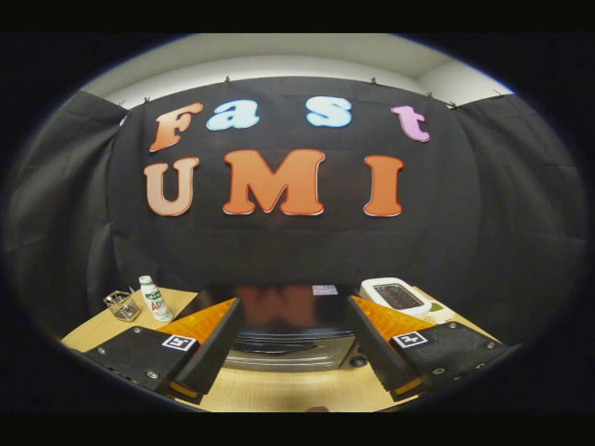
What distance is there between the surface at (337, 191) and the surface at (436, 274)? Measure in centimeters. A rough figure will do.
Just about 65 cm.

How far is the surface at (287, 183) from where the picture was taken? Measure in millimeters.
Roughly 716 mm from the viewpoint.

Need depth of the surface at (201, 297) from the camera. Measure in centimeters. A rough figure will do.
36 cm, roughly.

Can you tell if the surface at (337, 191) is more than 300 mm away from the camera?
yes

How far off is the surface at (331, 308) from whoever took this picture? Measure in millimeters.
340 mm from the camera.

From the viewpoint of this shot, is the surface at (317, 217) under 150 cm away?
yes

